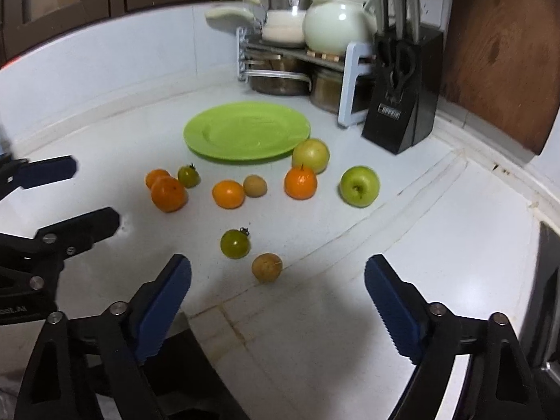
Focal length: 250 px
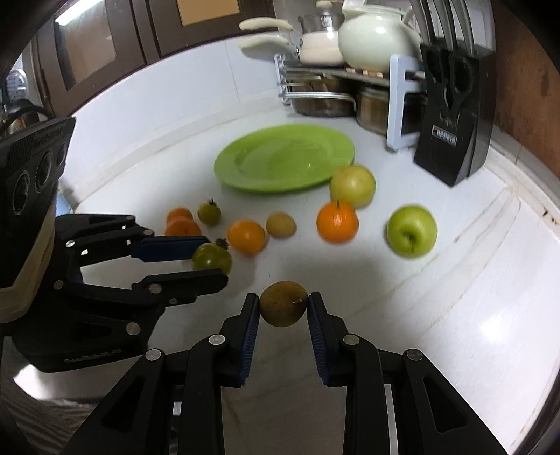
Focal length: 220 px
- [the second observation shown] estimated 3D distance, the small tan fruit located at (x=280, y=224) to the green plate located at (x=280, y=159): 16.0cm.
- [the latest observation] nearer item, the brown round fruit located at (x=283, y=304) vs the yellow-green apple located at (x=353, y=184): The brown round fruit.
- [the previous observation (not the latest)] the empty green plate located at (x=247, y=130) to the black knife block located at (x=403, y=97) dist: 27.7cm.
